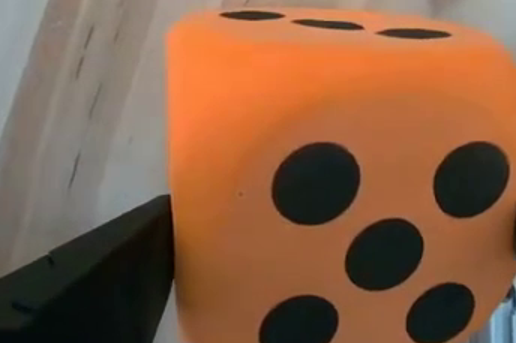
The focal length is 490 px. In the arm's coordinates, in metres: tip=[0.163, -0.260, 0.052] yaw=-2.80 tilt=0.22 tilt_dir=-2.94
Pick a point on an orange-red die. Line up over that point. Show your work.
Orange-red die: pixel (354, 155)
Going straight down, the gripper lands at: (349, 211)
Error right in the image ≈ -0.004 m
Error up in the image ≈ 0.021 m
Image right, in the arm's axes = (cos(yaw), sin(yaw)) = (cos(-2.80), sin(-2.80)) = (-0.942, -0.335)
Image up, in the arm's axes = (-sin(yaw), cos(yaw)) = (0.335, -0.942)
Move = error right · image right + error up · image up = -0.004 · (-0.942, -0.335) + 0.021 · (0.335, -0.942) = (0.011, -0.018) m
Target = tip + move = (0.163, -0.260) + (0.011, -0.018) = (0.174, -0.278) m
Distance to move = √(0.011² + (-0.018)²) = 0.021 m
Lined up before the move (within 0.02 m)? 0.021 ≥ 0.02, so no
